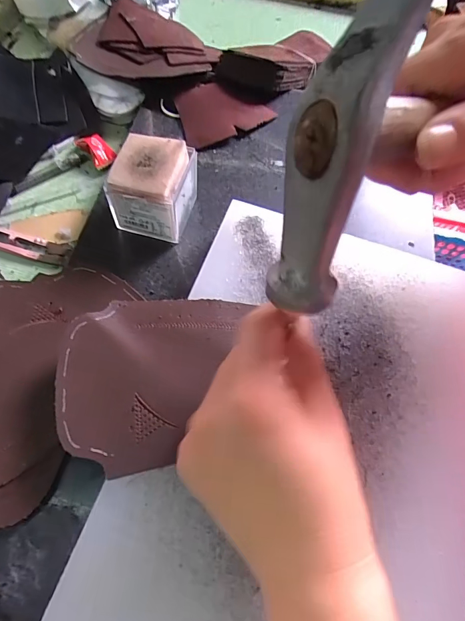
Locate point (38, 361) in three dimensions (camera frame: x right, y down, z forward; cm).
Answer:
(-13.0, 3.4, 25.1)

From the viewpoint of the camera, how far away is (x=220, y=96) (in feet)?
1.267

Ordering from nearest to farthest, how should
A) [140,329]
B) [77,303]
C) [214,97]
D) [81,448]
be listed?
[81,448], [140,329], [77,303], [214,97]

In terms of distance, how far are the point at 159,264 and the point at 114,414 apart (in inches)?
5.10

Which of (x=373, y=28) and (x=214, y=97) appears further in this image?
(x=214, y=97)

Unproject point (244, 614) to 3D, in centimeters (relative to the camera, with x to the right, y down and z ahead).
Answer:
(0.6, 14.8, 18.8)

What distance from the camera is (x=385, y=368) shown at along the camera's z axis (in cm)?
25.0

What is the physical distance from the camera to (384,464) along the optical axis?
0.737 ft

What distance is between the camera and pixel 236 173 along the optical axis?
1.160ft

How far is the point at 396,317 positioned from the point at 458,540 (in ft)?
0.434

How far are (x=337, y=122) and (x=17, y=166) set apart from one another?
1.158 ft

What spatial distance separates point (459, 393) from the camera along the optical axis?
0.802ft

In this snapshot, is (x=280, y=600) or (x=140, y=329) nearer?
(x=280, y=600)

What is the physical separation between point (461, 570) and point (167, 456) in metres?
0.165

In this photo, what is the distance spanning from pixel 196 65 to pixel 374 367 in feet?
1.156

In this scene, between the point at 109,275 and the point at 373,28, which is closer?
the point at 373,28

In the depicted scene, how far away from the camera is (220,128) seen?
36.3 centimetres

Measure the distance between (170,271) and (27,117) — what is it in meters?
0.238

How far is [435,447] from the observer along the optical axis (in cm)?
23.0

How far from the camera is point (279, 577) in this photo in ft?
0.506

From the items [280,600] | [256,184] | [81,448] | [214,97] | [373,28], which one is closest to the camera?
[373,28]

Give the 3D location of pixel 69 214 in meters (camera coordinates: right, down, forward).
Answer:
(-0.151, -0.088, 0.345)

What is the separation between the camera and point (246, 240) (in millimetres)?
285
